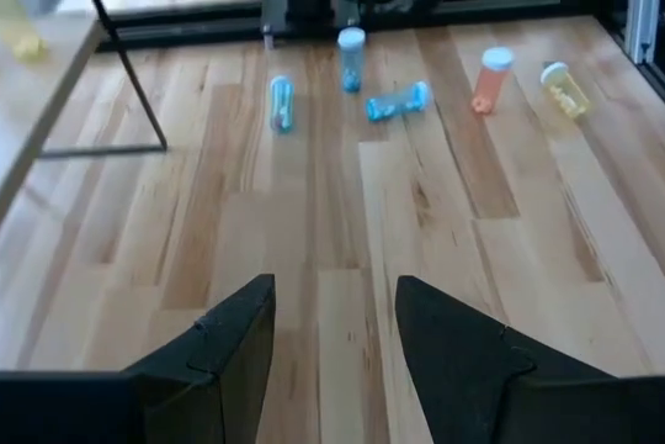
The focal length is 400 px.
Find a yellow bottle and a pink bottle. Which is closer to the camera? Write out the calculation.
Yellow bottle: at (557, 80), depth ≈ 41.6 cm
Pink bottle: at (496, 57), depth ≈ 36.8 cm
Comparison: 36.8 < 41.6
Closer to the camera: pink bottle
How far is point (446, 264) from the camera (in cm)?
31.9
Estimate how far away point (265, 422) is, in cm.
26.3
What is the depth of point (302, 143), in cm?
40.9
